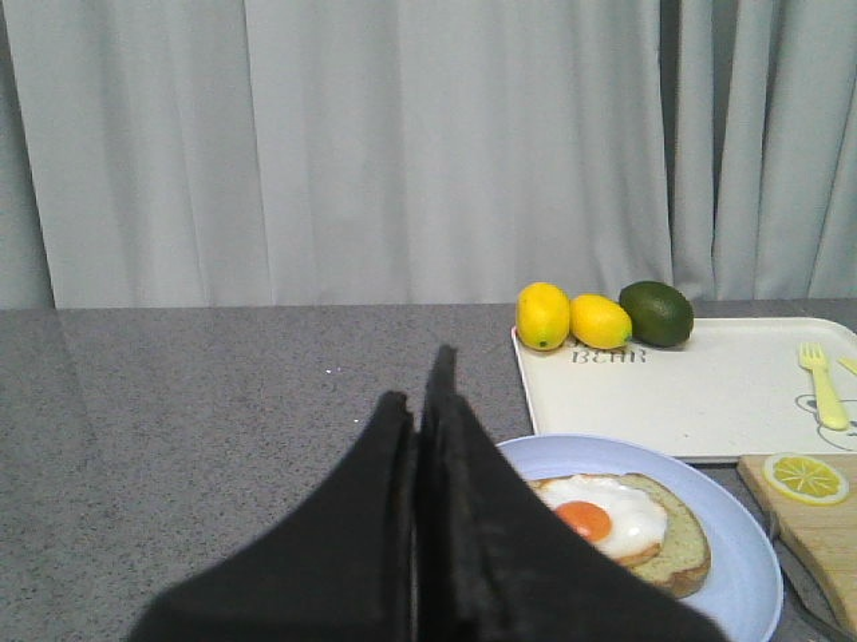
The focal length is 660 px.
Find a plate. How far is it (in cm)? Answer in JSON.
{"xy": [739, 595], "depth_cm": 41.5}
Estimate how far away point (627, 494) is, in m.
0.469
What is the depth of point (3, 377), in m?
0.715
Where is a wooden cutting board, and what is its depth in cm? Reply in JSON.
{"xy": [820, 534], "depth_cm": 45.2}
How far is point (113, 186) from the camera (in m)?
0.813
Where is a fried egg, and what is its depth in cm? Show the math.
Position in the image: (613, 515)
Endpoints: (567, 477), (659, 550)
Size in pixels = √((659 - 567)² + (550 - 477)²) = 117 px
Actual size ≈ 8.2 cm
Distance = focal length · actual size / size in pixels = 660 · 8.2 / 117 = 46.3 cm
